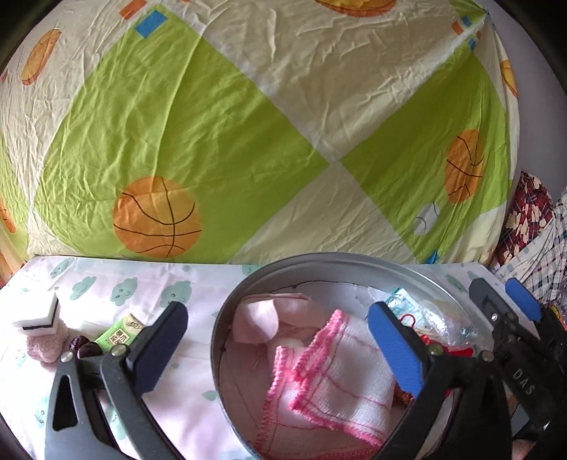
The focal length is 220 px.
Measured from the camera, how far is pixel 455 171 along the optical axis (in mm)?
289

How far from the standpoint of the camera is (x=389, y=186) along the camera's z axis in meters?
0.311

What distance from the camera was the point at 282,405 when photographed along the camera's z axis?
0.114 meters

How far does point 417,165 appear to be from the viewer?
0.959 ft

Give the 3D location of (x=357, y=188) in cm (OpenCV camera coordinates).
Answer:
(12.3, -8.1, 30.8)

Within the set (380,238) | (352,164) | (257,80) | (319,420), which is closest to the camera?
(319,420)

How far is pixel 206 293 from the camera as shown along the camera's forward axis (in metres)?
0.289

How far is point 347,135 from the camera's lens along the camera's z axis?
0.248 m

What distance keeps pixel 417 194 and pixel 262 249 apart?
0.945ft

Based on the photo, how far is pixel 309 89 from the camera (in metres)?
0.211

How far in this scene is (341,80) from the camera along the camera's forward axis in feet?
0.681

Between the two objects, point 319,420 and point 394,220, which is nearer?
point 319,420

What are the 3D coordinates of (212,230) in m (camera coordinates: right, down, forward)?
(-0.095, -0.016, 0.309)

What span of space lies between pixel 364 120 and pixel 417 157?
5.11 inches

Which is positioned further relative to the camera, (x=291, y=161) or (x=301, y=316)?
(x=291, y=161)

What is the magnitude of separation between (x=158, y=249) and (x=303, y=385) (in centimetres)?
29.8

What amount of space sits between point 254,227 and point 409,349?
0.276 meters

